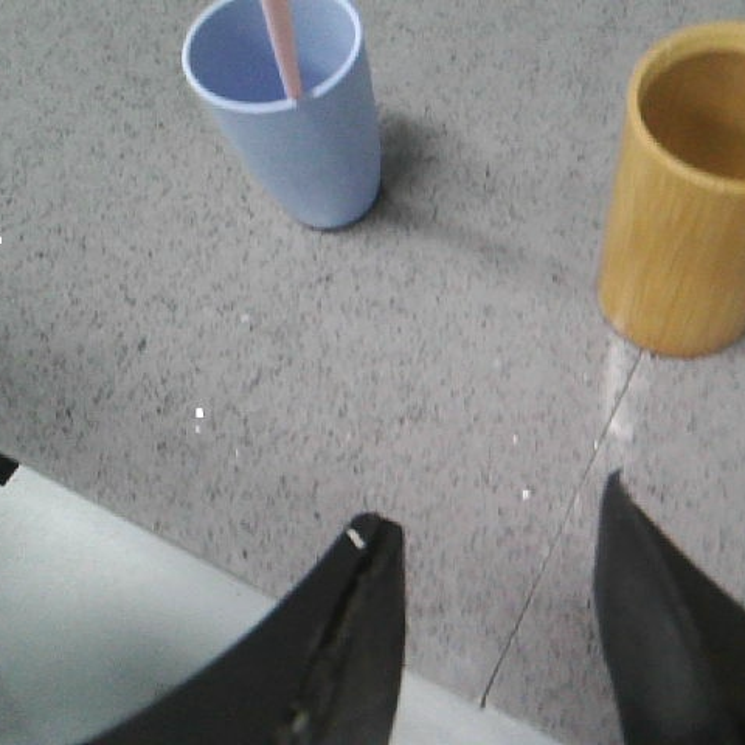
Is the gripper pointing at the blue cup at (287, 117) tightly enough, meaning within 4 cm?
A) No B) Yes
A) No
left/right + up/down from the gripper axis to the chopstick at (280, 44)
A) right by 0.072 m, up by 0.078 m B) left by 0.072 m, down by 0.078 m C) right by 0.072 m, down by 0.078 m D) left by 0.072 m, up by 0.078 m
D) left by 0.072 m, up by 0.078 m
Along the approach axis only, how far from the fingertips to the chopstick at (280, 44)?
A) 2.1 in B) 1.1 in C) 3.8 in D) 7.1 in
D) 7.1 in
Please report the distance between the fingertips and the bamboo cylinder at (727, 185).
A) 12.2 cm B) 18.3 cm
B) 18.3 cm
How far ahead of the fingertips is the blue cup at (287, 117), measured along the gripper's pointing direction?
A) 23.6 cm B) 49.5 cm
A) 23.6 cm
